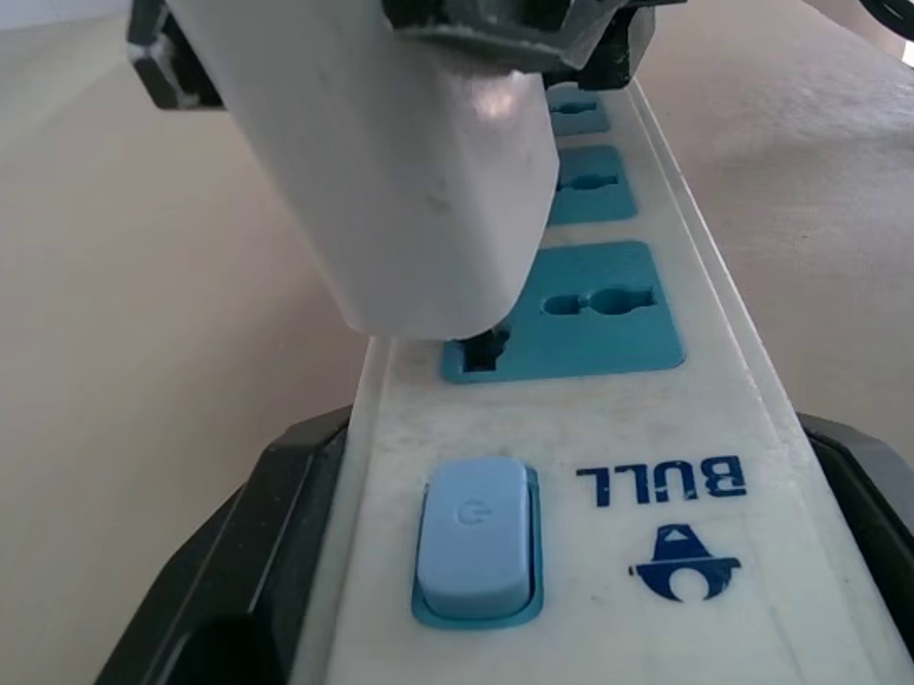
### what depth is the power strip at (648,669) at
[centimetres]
5.8

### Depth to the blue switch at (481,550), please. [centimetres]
6.3

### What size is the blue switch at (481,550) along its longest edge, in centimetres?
1.7

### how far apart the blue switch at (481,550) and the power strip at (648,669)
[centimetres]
1.8

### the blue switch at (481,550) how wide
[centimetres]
1.2

